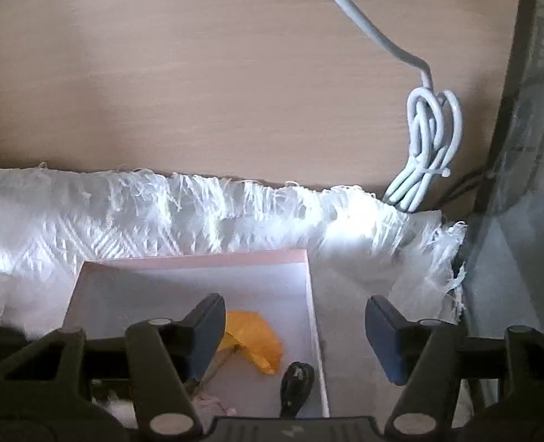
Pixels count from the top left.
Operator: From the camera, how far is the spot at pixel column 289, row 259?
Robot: 34.0 centimeters
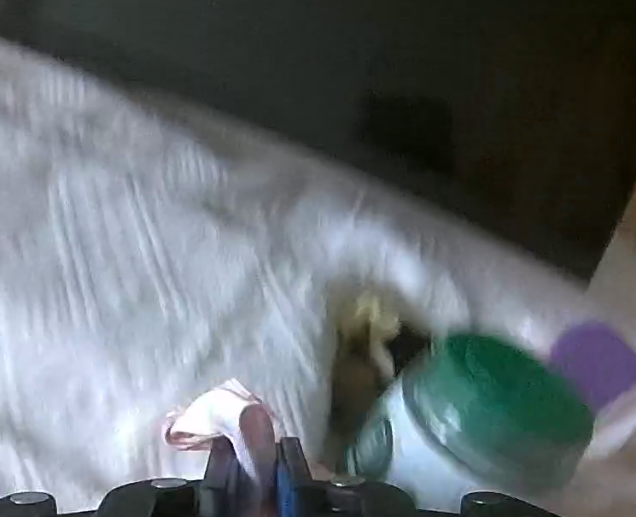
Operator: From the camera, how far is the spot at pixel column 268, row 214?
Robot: 37.8 centimeters
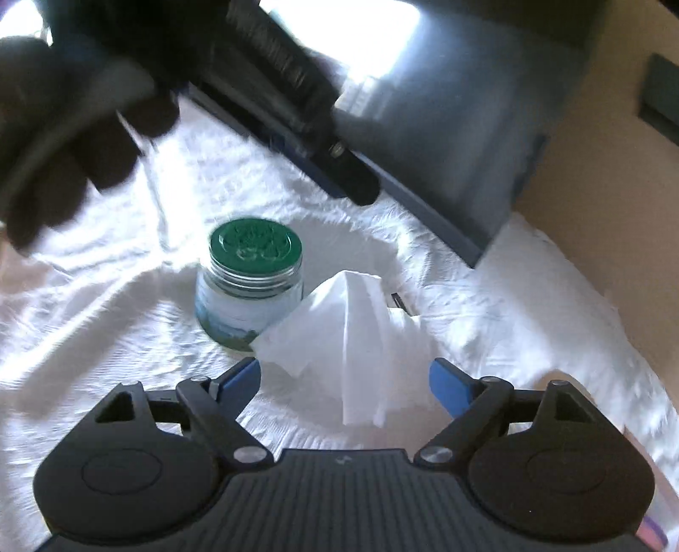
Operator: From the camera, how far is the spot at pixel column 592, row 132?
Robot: 23.2 centimeters
